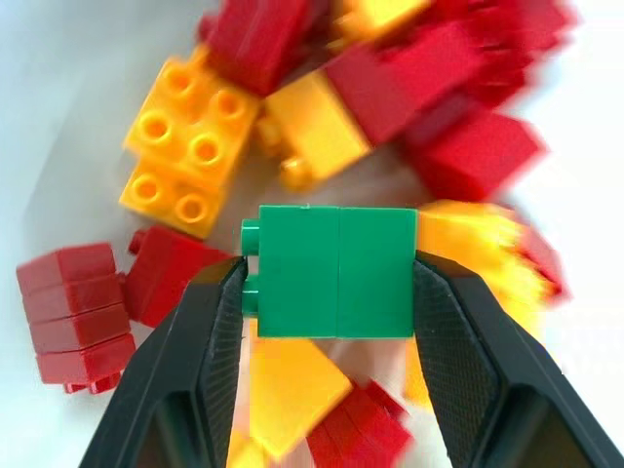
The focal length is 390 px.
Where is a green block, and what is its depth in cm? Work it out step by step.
Location: (377, 236)
Edges: (375, 337), (378, 209)
Apparent span = sqrt((378 - 375)^2 + (337 - 209)^2) = 128 px
Actual span ≈ 3.1 cm
Distance = focal length * actual span / apparent span = 390 * 3.1 / 128 = 9.4 cm
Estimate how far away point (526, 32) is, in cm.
12.7
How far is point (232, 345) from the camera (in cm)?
7.8
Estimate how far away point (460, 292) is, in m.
0.073
